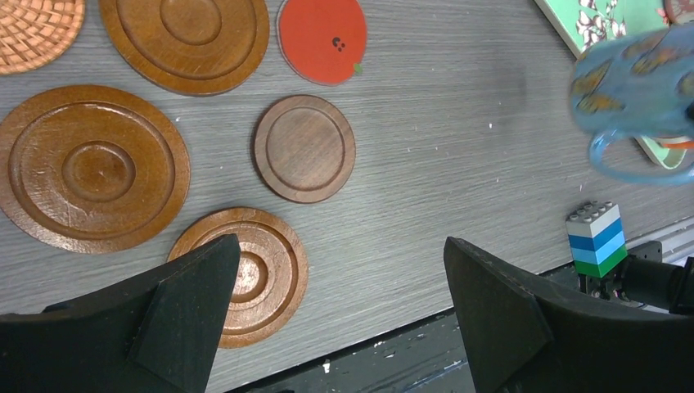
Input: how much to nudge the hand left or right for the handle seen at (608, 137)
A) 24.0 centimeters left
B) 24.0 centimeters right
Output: B
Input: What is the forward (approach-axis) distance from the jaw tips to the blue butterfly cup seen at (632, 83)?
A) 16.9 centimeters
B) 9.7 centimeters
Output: A
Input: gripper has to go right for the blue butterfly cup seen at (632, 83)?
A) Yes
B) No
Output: A
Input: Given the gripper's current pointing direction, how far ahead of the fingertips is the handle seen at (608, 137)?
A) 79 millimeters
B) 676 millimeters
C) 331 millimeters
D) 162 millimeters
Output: D
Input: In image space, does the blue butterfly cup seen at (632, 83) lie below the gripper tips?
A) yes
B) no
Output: B
